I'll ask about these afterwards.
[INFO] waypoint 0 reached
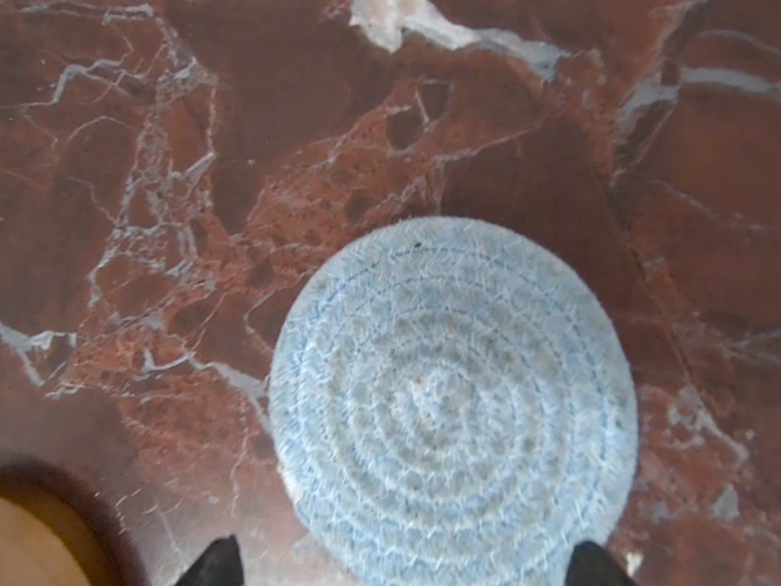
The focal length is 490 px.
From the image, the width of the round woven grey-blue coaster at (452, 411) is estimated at eleven centimetres.
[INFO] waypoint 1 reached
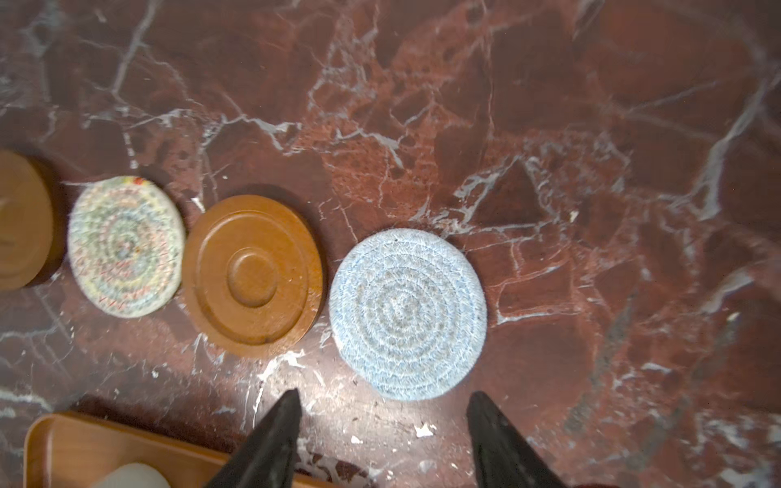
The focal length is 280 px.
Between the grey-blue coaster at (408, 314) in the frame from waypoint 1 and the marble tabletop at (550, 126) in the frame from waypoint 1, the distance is fourteen centimetres.
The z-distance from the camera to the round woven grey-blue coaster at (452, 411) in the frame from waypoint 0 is fourteen centimetres.
